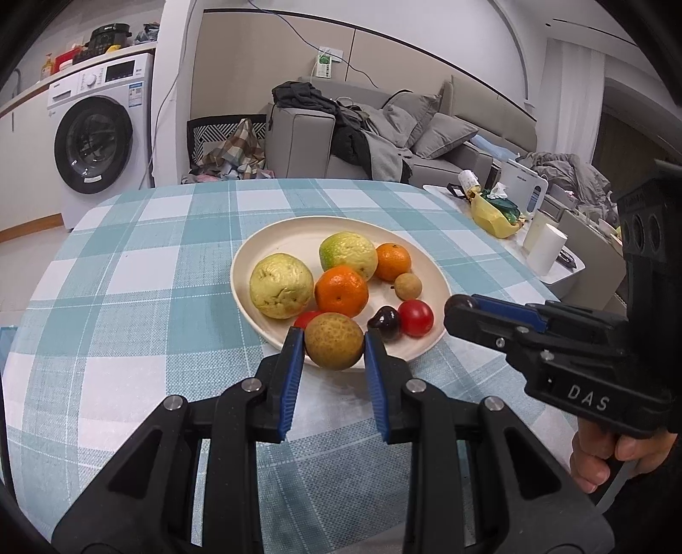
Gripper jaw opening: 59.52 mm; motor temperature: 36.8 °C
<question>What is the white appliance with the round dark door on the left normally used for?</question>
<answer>washing clothes</answer>
<question>Any idea how far the table located at (128, 298) is from the tan longan located at (333, 345)?</question>
<answer>Around 200 millimeters, point to point.</answer>
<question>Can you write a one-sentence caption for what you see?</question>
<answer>A gripper holds a round brown fruit in front of a plate of assorted fruit on a checked tablecloth.</answer>
<question>Do you know how wide the tan longan located at (333, 345) is?</question>
<answer>I'd put it at 27 millimeters.</answer>
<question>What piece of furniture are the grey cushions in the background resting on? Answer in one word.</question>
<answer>sofa</answer>
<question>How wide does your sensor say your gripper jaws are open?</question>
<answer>59.52 mm</answer>
<question>Quick one: the tan longan located at (333, 345) or the table located at (128, 298), which is farther out from the camera?</question>
<answer>Farther: the table</answer>
